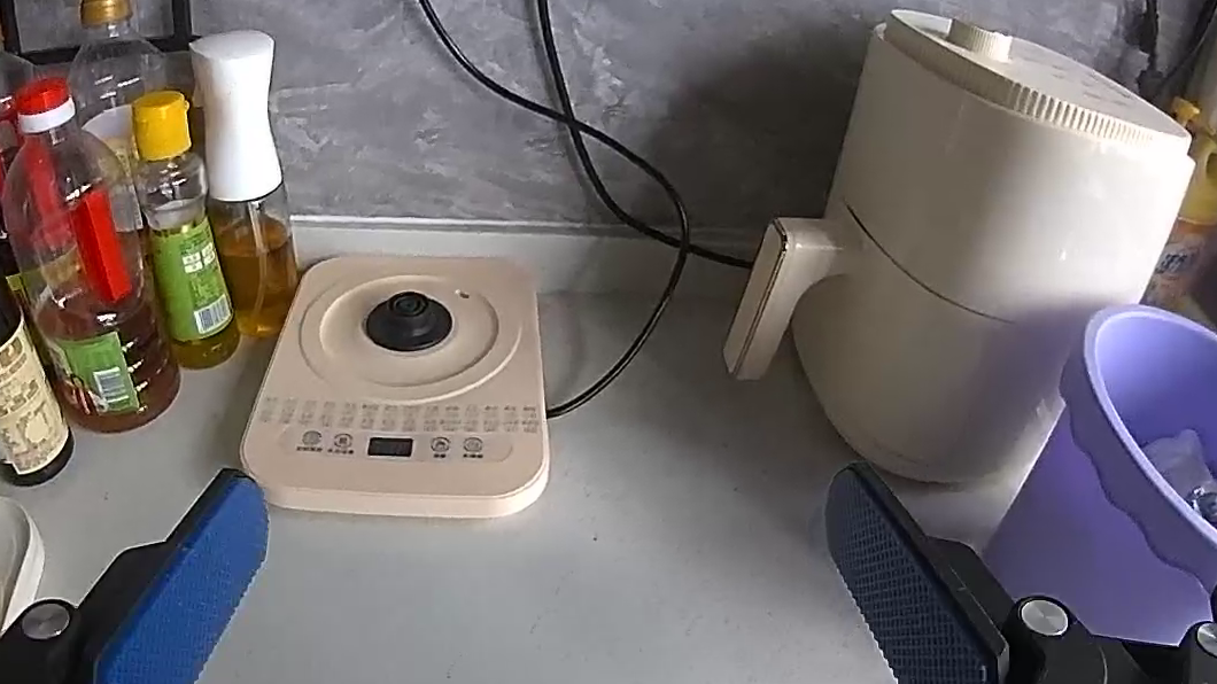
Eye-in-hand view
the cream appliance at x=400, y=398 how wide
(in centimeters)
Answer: Approx. 17.1 centimeters
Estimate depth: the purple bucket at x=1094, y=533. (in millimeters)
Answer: Approx. 209 millimeters
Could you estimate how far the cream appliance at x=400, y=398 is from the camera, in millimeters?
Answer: Approx. 403 millimeters
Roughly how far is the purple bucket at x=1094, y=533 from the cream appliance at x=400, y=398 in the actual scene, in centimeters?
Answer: Approx. 36.6 centimeters
